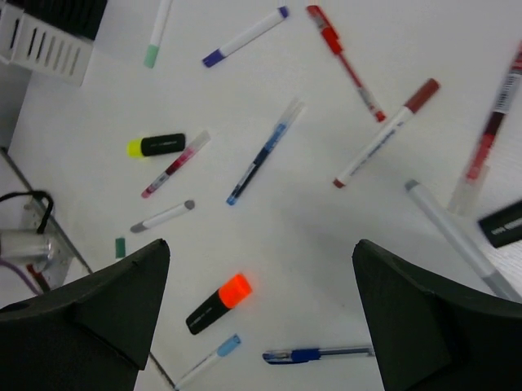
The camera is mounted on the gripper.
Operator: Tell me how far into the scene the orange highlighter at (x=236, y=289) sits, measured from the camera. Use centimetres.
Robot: 35.4 centimetres from the camera.
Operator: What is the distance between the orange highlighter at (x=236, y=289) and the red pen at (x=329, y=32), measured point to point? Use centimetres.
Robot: Estimated: 28.4 centimetres.
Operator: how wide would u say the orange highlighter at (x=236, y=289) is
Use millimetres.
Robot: Just about 27 millimetres.
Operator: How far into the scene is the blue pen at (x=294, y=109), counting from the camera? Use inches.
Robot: Approximately 13.4 inches.
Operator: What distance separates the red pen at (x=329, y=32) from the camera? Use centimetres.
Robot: 31.7 centimetres or so.
